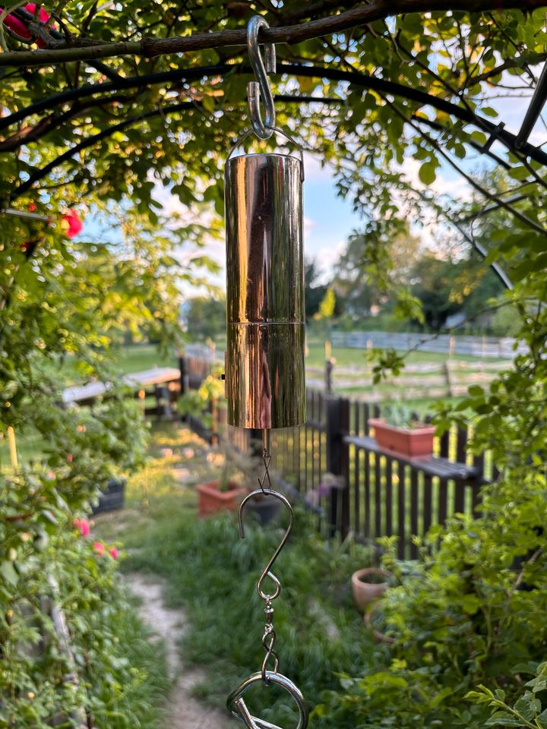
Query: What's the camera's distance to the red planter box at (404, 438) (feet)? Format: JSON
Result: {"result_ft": 11.0}
